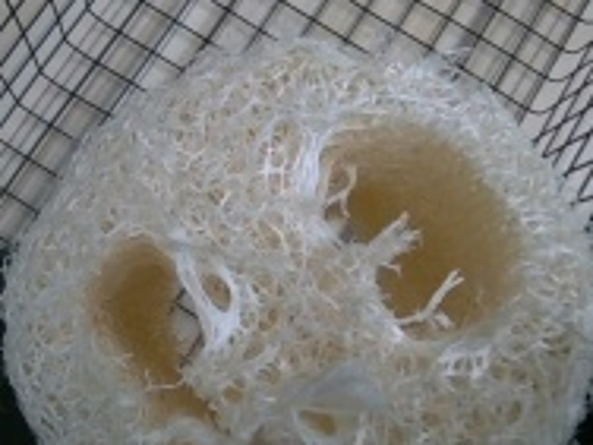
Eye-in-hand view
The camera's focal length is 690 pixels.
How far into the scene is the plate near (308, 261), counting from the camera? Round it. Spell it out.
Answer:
not in this picture
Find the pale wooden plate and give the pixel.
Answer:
pale wooden plate not visible
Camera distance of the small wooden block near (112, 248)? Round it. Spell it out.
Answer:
not in this picture
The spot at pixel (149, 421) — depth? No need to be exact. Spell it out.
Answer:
sixty-four millimetres
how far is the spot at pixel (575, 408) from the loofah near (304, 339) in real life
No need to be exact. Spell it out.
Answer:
twenty-eight millimetres
